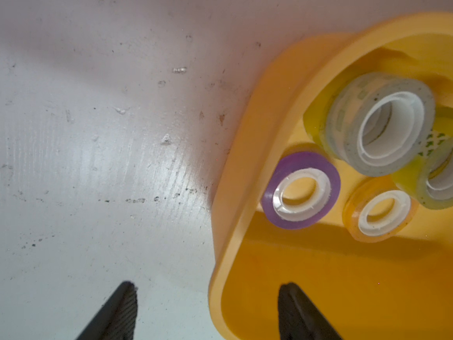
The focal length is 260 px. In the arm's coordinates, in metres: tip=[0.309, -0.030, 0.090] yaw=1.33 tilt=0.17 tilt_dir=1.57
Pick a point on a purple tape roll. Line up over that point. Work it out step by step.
Purple tape roll: pixel (300, 165)
Where the gripper would land: (184, 180)
Offset right in the picture ≈ 0.072 m
Offset up in the picture ≈ 0.008 m
Picture right, in the arm's axes = (cos(yaw), sin(yaw)) = (cos(1.33), sin(1.33)) = (0.238, 0.971)
Picture up, in the arm's axes = (-sin(yaw), cos(yaw)) = (-0.971, 0.238)
Move = offset right × picture right + offset up × picture up = 0.072 × (0.238, 0.971) + 0.008 × (-0.971, 0.238) = (0.009, 0.072) m
New position = tip + move = (0.309, -0.030) + (0.009, 0.072) = (0.318, 0.042) m
Length of the move = √(0.009² + 0.072²) = 0.073 m
Lined up before the move (within 0.02 m)? 0.073 ≥ 0.02, so no
